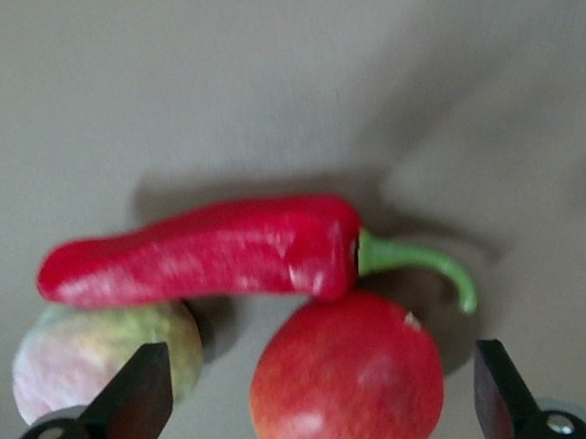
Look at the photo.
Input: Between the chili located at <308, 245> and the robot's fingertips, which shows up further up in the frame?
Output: The chili located at <308, 245>
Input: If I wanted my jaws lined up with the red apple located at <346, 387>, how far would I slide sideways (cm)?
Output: 0.7 centimetres to the right
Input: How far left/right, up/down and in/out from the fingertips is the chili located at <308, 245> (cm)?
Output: 0.7 centimetres to the left, 2.6 centimetres up and 3.1 centimetres forward
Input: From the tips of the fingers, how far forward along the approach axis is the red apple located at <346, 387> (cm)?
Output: Around 0.8 centimetres
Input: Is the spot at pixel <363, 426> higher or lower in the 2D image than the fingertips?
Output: Lower
